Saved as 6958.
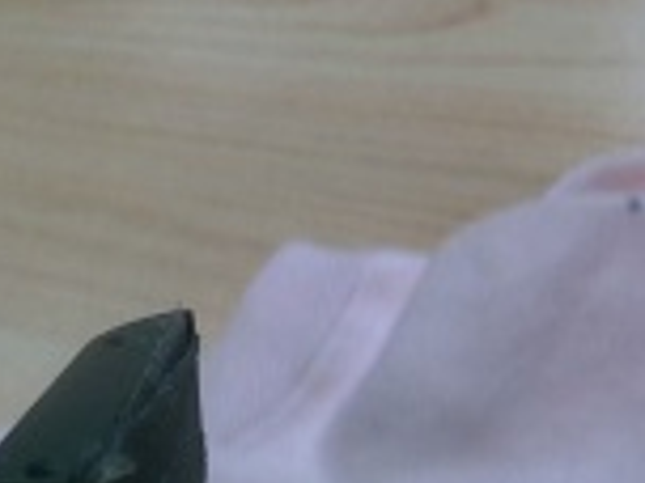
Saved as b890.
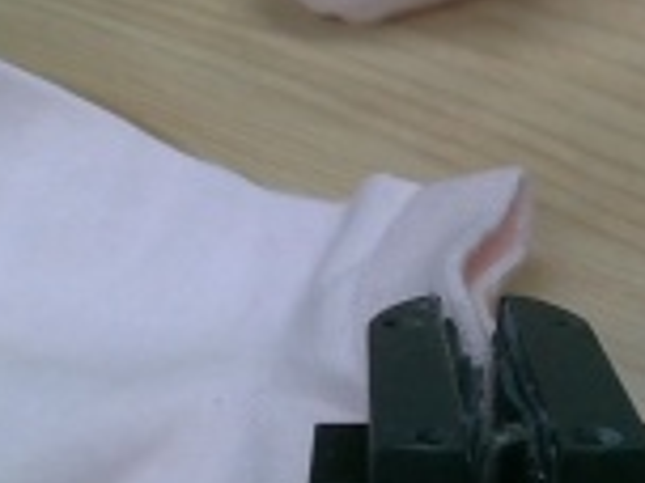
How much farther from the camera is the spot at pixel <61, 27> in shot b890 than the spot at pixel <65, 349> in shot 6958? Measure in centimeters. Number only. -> 6.4
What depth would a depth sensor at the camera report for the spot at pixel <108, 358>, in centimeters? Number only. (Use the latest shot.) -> 14.3
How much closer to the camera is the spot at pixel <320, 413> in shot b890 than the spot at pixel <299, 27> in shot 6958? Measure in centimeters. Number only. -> 7.8
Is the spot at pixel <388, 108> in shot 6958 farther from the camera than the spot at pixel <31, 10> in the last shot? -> no
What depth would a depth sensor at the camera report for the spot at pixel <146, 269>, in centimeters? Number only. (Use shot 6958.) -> 16.1
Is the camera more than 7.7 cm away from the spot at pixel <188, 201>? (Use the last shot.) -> yes
